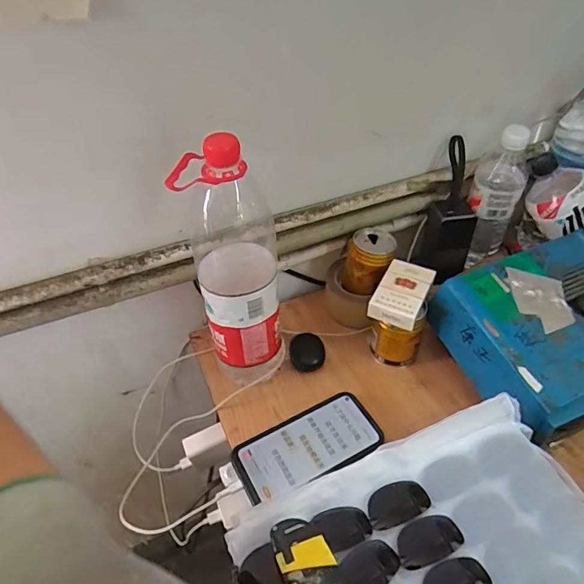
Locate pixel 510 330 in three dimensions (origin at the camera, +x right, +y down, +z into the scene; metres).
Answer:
(0.242, 0.042, 0.522)

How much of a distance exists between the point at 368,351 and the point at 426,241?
0.22 m

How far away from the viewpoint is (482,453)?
0.44m

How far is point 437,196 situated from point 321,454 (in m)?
0.41

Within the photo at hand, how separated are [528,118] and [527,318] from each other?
37.1cm

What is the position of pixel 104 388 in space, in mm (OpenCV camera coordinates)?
(-280, 144, 706)

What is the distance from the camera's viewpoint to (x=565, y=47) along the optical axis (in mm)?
644

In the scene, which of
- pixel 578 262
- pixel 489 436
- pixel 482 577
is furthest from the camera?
pixel 578 262

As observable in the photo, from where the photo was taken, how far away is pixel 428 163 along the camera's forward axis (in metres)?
0.70

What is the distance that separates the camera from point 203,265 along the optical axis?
1.791ft

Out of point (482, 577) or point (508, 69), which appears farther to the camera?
point (508, 69)

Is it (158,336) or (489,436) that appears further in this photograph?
(158,336)

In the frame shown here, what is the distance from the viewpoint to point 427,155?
2.262 ft

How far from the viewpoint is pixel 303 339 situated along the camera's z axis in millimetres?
645

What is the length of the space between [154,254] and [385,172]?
361mm

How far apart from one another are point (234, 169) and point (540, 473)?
0.39 metres

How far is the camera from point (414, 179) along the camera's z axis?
0.69m

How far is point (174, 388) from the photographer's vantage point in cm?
77.2

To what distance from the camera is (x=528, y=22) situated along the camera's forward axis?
589mm

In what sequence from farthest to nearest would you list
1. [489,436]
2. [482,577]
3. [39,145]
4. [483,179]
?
[483,179] > [39,145] > [489,436] > [482,577]

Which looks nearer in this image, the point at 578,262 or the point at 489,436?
the point at 489,436

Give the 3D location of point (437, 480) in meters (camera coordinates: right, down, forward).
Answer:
(0.128, 0.166, 0.416)

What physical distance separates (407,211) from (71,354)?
510 mm
